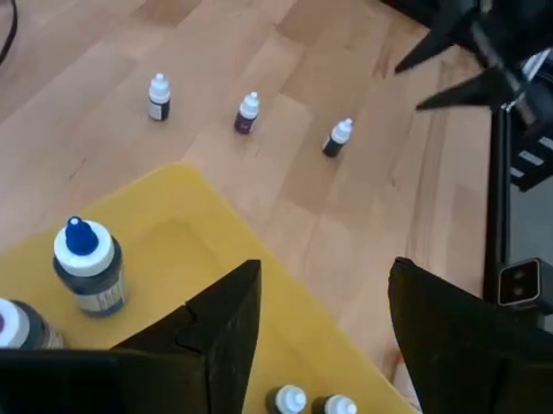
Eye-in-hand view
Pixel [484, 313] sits 69 mm from the camera.
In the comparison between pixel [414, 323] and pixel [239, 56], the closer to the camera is pixel [414, 323].
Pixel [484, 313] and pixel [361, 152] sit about 371 mm from each other.
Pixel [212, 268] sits 306 mm from the camera.
